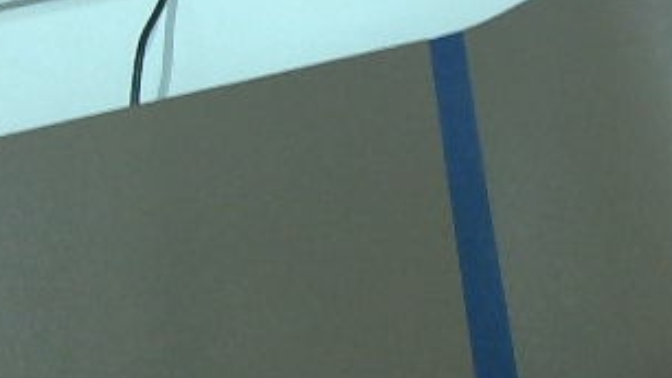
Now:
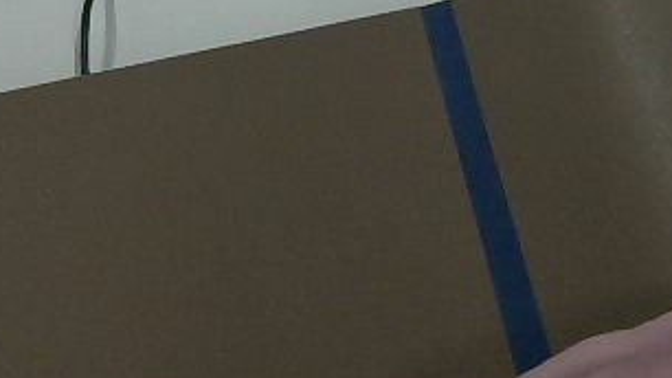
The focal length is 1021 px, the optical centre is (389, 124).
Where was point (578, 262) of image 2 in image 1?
[579, 347]
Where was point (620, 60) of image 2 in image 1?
[653, 99]
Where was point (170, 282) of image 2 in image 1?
[127, 350]
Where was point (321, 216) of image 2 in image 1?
[294, 280]
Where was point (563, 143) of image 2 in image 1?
[575, 200]
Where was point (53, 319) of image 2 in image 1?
out of view
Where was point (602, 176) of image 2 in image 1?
[618, 242]
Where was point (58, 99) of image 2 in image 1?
[45, 144]
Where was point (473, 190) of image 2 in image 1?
[465, 254]
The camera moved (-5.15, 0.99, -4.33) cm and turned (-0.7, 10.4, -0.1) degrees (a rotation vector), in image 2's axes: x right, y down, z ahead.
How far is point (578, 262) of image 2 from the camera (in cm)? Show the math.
In image 1: (579, 347)
Lens distortion: small
With the camera's turn undone = (579, 347) rotated by (0.7, -10.4, 0.1) degrees = (391, 330)
Parallax in x = 391 − 578 = -187 px
Pixels from centre = 391 − 389 = 2 px
Depth = (focal length × move right − pixels from centre × move ahead) / parallax = (1021 × (-5.15) − 2 × (-4.33)) / (-187) = (-5258.15 − (-8.66)) / (-187) = -5249.49 / (-187) = 28.1 cm
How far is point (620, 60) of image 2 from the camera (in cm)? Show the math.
In image 1: (653, 99)
Lens distortion: small
With the camera's turn undone = (653, 99) rotated by (0.7, -10.4, 0.1) degrees = (462, 88)
Parallax in x = 462 − 620 = -158 px
Pixels from centre = 462 − 389 = 73 px
Depth = (focal length × move right − pixels from centre × move ahead) / parallax = (1021 × (-5.15) − 73 × (-4.33)) / (-158) = (-5258.15 − (-316.09)) / (-158) = -4942.06 / (-158) = 31.3 cm
